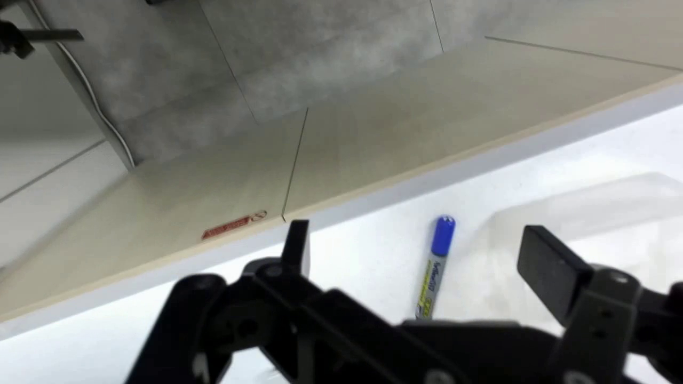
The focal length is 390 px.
### Find the marker. Give the pixel, then the depth in centimeters. Not visible? Then just say "not visible".
(442,237), 37.6 cm

